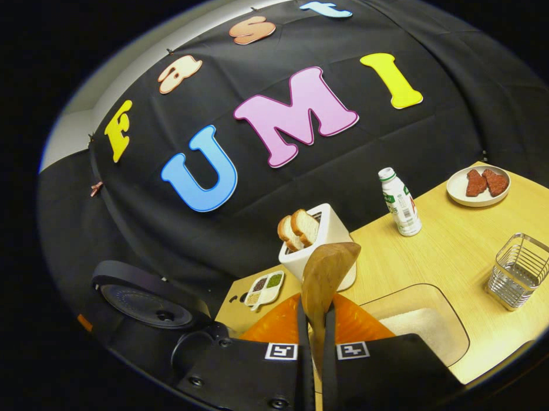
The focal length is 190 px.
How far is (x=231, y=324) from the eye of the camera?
0.508 meters

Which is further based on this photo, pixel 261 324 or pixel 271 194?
pixel 271 194

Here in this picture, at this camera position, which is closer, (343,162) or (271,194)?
(343,162)

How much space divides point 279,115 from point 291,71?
0.213 meters

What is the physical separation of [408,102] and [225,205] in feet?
2.802

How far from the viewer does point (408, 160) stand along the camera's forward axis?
1.819 ft

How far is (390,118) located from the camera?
51.7cm

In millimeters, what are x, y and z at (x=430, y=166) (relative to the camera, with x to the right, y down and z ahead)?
(600, -184, 539)

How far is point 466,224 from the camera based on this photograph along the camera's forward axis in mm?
268

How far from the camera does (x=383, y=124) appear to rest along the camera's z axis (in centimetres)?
53.2

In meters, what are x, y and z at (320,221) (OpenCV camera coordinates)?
(0.108, 0.043, 0.438)

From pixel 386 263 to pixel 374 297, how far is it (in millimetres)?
110

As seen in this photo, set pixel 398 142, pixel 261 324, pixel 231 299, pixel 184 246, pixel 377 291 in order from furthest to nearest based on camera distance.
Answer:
pixel 184 246, pixel 231 299, pixel 398 142, pixel 377 291, pixel 261 324

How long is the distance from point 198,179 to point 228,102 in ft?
1.172

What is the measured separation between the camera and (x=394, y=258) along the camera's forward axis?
1.234ft

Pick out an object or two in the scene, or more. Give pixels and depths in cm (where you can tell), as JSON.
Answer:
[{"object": "round white plate", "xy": [478, 185]}, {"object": "white ceramic toaster-shaped holder", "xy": [322, 240]}, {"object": "small white divided dish", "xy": [264, 288], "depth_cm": 57.5}, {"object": "pale wooden tabletop", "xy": [454, 251], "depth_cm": 24.9}, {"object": "green cap", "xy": [386, 173], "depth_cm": 36.6}]

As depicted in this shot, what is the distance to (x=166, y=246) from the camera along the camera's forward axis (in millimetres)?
759

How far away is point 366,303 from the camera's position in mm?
319
